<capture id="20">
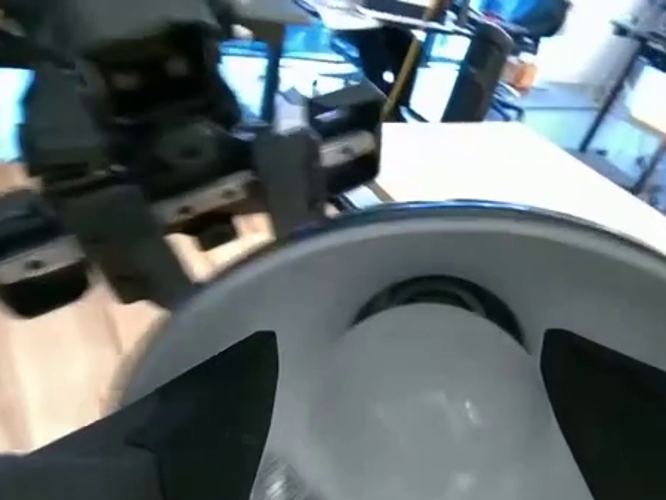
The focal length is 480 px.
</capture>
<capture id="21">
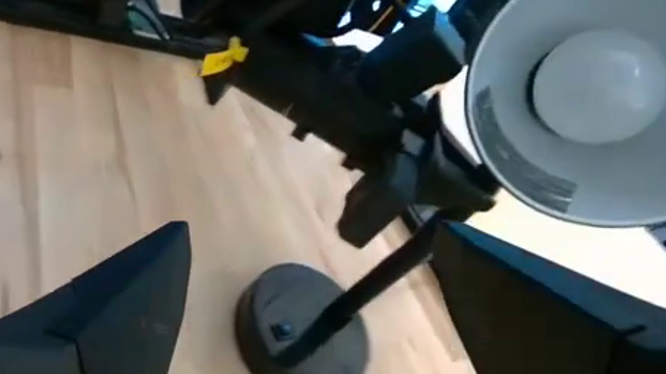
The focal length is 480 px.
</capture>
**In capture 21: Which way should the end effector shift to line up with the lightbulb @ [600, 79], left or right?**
right

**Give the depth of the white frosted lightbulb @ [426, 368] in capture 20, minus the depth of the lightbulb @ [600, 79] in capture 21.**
-10.8 centimeters

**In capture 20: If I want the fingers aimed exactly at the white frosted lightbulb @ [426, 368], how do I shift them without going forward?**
right by 0.6 centimeters / down by 1.8 centimeters

